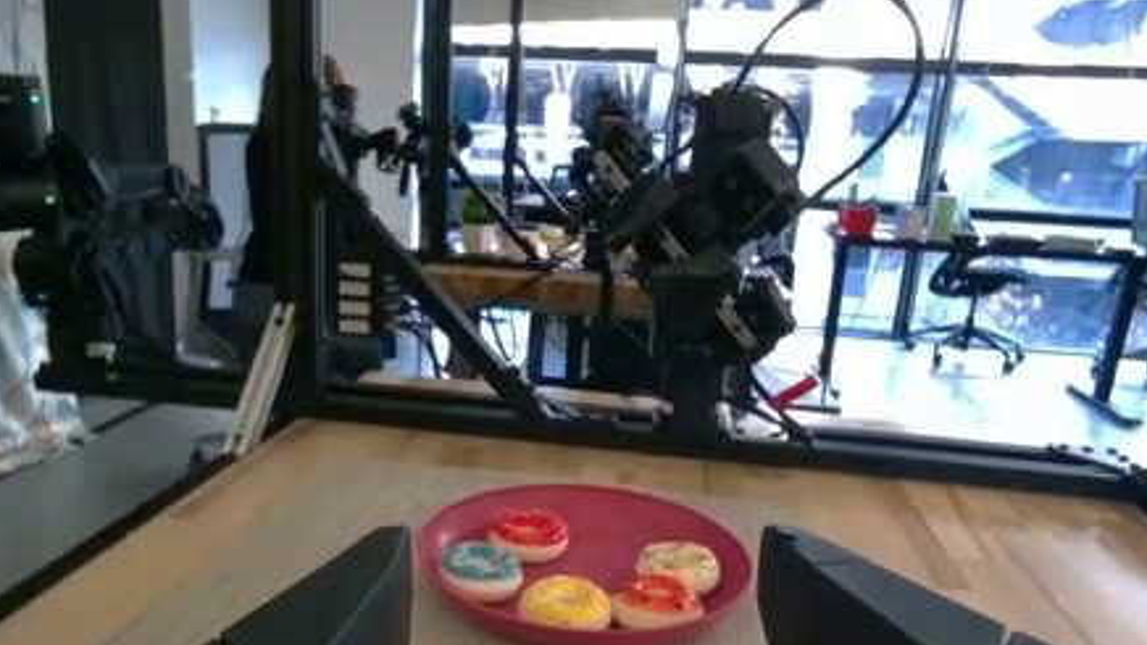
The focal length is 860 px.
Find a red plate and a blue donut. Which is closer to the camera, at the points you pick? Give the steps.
Red plate: pixel (616, 519), depth ≈ 59.0 cm
Blue donut: pixel (477, 562), depth ≈ 50.9 cm
Depths: 50.9 < 59.0
Closer to the camera: blue donut
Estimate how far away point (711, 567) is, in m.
0.509
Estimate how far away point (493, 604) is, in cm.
48.5
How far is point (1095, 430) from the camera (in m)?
3.589
